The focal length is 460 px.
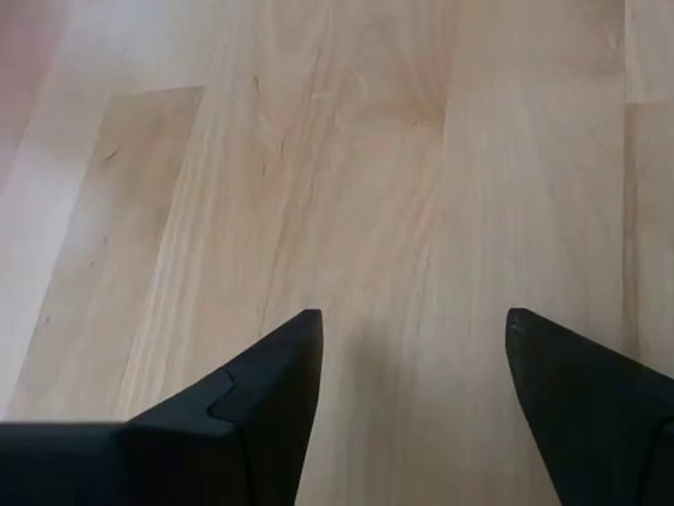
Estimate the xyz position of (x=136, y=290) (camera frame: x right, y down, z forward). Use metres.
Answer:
(-0.066, 0.012, 0.156)

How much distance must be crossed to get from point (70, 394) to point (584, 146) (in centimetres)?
17.3

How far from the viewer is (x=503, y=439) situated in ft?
0.33

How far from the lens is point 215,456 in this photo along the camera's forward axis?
0.05m

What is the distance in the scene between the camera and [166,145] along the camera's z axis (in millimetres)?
169

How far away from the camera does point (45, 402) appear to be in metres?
0.16

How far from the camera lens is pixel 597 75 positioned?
0.11 m

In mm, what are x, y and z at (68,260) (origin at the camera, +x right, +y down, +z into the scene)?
(-98, 3, 173)

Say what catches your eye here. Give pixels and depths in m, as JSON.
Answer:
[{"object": "bare worktop", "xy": [381, 141], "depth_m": 0.134}]

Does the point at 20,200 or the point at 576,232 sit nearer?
the point at 576,232

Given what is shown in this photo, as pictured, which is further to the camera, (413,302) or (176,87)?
(176,87)

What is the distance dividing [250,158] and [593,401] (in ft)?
0.40

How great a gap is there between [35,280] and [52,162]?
50 mm

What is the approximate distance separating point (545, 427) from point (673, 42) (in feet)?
0.33

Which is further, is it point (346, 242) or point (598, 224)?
point (346, 242)

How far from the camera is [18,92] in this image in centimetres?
21.7

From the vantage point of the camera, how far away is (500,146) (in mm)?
119

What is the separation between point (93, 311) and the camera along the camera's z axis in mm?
161
